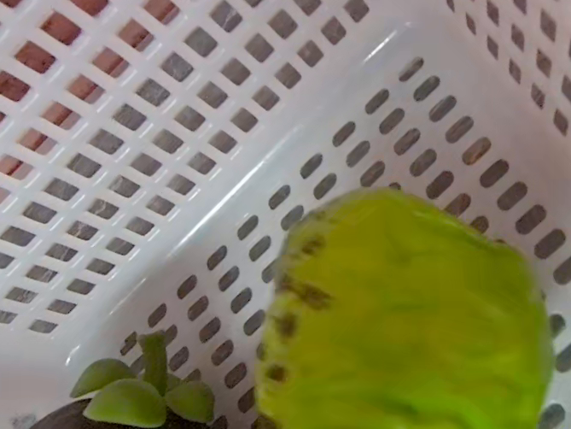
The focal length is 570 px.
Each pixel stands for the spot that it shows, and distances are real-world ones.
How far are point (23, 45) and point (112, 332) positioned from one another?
0.105 meters

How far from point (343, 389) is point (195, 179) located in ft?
0.395

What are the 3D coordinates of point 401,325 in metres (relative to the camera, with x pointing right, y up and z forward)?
(0.024, -0.021, 0.114)

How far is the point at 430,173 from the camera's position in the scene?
188 mm

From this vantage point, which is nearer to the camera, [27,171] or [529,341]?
[529,341]

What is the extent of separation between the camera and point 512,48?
15.7cm

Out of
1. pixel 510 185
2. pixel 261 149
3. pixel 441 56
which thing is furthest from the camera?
pixel 261 149

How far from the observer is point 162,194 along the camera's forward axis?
220 millimetres

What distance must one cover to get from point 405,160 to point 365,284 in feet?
0.275

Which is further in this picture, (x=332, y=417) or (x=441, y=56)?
(x=441, y=56)

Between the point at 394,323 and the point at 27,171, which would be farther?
the point at 27,171

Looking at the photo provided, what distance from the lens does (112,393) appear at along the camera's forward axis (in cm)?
18.0

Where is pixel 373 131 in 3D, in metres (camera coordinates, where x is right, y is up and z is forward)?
(0.032, 0.027, 0.203)

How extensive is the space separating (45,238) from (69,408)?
5.7cm

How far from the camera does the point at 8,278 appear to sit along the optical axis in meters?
0.222

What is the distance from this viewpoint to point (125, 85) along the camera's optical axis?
0.630 ft

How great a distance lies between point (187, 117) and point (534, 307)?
0.129 m

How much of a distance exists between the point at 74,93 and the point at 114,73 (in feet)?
0.039

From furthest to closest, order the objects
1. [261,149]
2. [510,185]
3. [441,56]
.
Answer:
[261,149] > [441,56] > [510,185]

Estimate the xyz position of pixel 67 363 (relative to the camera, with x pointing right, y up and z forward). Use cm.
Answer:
(-7.7, -5.4, 24.8)

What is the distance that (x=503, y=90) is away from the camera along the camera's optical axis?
0.173 metres

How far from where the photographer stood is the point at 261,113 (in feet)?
0.691

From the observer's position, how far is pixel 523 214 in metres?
0.168
